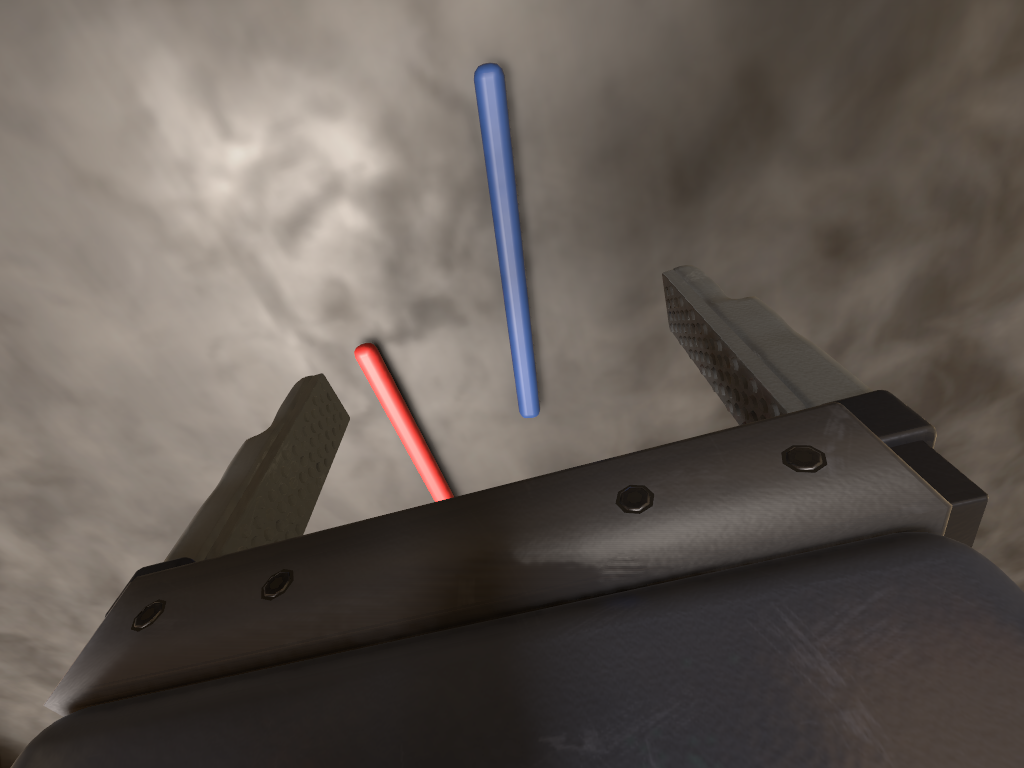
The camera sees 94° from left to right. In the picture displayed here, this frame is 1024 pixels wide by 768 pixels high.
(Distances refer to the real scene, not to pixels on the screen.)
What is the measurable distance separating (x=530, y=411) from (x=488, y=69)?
0.13 m

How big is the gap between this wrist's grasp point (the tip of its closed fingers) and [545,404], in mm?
79

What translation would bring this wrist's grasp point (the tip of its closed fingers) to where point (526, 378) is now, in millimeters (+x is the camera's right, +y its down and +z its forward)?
(12, 8, 55)

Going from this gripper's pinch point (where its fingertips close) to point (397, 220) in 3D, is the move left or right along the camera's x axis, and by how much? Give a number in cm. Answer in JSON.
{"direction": "left", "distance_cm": 3.7}

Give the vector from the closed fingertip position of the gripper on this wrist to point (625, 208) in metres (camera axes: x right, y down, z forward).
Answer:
(0.049, -0.055, 0.026)

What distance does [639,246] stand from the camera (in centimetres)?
18.9

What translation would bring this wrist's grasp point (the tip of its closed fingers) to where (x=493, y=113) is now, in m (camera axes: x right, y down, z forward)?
(0.000, -0.077, 0.000)

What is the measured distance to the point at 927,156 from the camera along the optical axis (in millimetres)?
176

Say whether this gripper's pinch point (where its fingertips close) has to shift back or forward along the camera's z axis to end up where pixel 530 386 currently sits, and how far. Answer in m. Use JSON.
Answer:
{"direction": "forward", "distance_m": 0.058}

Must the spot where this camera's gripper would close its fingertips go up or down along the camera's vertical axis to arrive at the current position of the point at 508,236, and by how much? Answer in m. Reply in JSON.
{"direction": "up", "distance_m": 0.044}

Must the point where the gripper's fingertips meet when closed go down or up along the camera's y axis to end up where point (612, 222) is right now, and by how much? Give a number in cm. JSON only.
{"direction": "up", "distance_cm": 5.1}

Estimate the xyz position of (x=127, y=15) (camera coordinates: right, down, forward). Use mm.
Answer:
(-116, -111, 145)

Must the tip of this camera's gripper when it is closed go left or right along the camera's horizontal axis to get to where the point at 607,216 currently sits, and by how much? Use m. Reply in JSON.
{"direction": "right", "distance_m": 0.042}

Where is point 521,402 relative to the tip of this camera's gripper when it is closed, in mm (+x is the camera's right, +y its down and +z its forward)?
(10, 19, 63)

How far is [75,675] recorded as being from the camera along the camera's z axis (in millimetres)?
64

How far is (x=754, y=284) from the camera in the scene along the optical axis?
0.20 meters

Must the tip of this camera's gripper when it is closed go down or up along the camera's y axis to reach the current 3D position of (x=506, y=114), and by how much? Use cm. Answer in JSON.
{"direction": "up", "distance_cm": 7.8}

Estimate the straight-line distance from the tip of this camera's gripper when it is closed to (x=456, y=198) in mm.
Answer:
63
